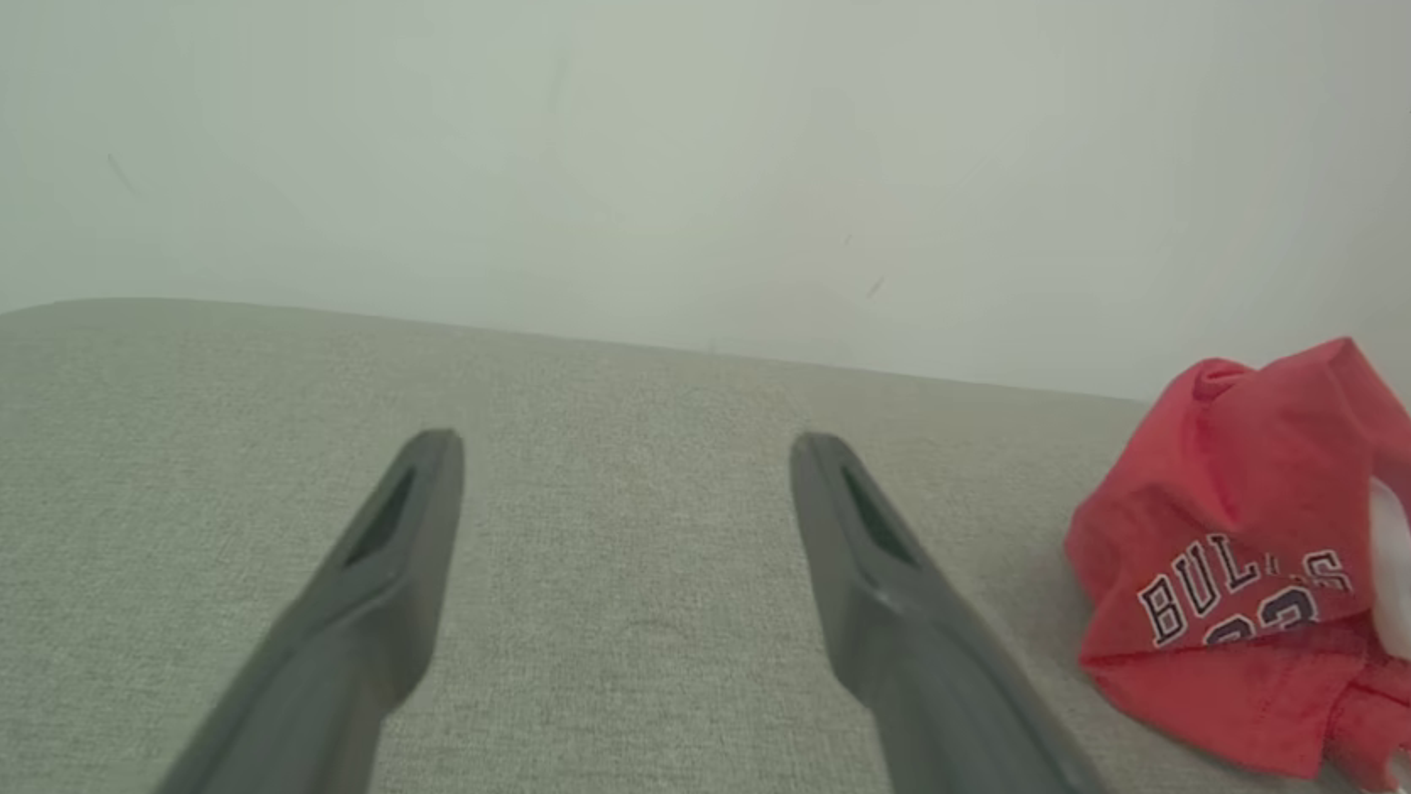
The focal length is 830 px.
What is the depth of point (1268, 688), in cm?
25.1
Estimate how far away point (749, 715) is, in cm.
24.4
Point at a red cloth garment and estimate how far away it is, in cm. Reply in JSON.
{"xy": [1305, 554], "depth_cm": 22.6}
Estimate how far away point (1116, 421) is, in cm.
46.5
